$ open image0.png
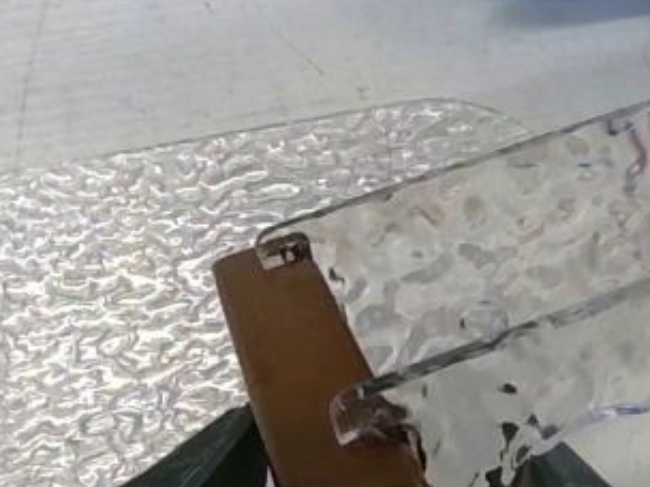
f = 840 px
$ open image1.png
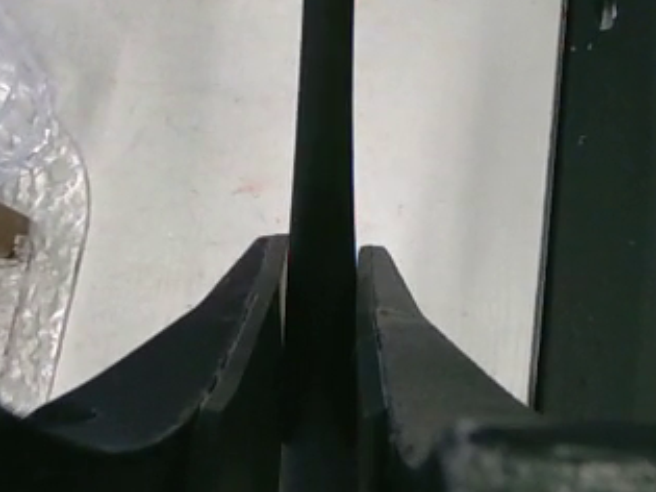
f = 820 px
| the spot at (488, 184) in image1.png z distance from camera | 0.347 m |
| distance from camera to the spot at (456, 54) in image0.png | 0.330 m |
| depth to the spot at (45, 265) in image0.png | 0.302 m |
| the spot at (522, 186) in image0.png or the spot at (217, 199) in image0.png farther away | The spot at (217, 199) in image0.png |
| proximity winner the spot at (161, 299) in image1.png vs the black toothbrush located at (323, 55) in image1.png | The black toothbrush located at (323, 55) in image1.png |
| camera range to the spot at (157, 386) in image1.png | 0.084 m |
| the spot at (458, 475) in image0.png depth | 0.121 m |
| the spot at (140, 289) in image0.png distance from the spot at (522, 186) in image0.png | 0.177 m |
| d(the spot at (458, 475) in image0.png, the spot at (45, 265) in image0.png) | 0.216 m |
